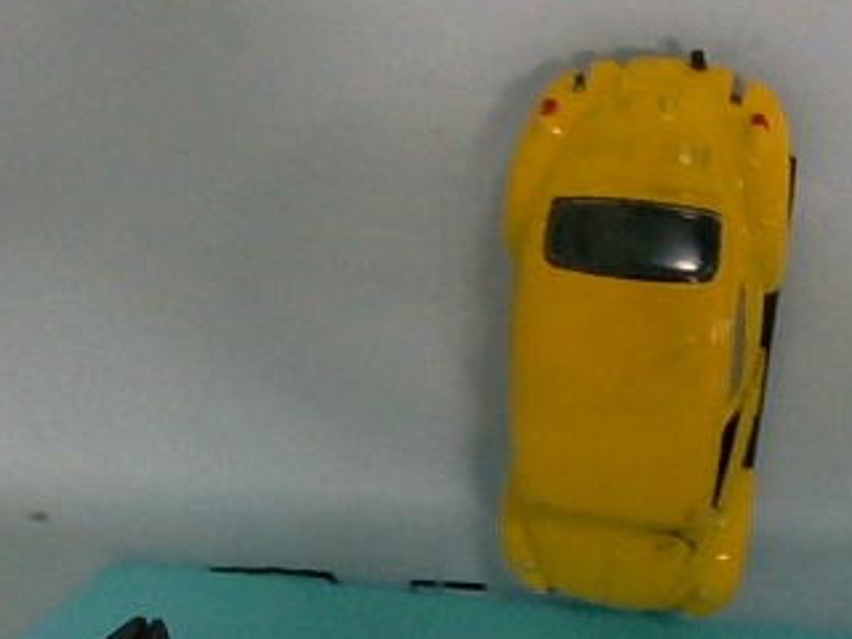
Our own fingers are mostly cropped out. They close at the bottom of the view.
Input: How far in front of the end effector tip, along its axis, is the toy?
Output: 2.6in
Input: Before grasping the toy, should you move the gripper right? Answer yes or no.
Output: Yes
